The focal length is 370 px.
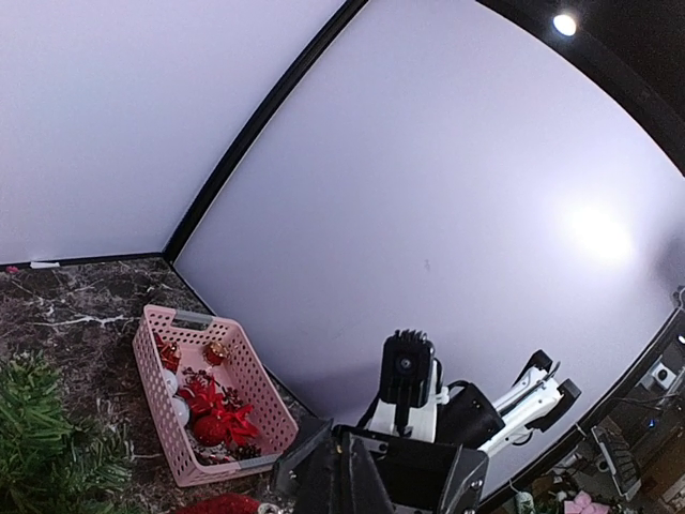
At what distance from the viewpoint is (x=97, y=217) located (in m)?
0.620

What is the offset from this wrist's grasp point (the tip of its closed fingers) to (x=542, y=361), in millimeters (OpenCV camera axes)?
(284, 87, 344)

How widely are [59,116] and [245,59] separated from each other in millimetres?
383

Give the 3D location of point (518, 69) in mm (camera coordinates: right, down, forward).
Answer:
(389, -398, 634)

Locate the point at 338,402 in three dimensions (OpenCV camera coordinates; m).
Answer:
(0.012, 0.327, 0.800)

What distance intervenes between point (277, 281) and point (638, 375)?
0.847m

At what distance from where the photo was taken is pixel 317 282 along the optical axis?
2.629 feet

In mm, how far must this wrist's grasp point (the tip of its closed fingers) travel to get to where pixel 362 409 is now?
751

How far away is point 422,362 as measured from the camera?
0.238 meters

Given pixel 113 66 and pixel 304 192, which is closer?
pixel 113 66

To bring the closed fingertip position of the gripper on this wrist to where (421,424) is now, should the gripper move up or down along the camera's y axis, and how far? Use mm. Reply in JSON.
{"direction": "down", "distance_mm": 64}

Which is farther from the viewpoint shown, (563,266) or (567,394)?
(563,266)

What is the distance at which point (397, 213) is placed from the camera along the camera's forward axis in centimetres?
73.8

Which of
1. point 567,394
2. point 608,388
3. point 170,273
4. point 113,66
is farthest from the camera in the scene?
point 170,273

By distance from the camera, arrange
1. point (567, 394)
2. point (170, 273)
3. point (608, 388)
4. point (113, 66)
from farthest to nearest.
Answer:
1. point (170, 273)
2. point (608, 388)
3. point (113, 66)
4. point (567, 394)

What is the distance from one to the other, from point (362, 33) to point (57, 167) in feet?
2.253

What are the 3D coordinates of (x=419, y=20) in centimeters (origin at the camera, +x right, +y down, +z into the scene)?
(19.2, -53.3, 69.2)

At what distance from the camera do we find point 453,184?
69.9cm

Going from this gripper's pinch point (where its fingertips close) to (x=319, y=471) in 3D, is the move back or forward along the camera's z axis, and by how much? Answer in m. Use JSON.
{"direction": "back", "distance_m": 0.020}

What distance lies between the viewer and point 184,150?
2.326ft

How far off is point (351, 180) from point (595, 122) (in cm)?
54.6

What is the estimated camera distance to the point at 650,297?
1.875ft

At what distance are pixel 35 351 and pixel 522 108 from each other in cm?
95.6

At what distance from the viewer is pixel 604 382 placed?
0.611m

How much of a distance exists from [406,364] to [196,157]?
2.261ft

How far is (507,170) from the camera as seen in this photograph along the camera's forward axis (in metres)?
0.661

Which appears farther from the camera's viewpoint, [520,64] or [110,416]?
[520,64]
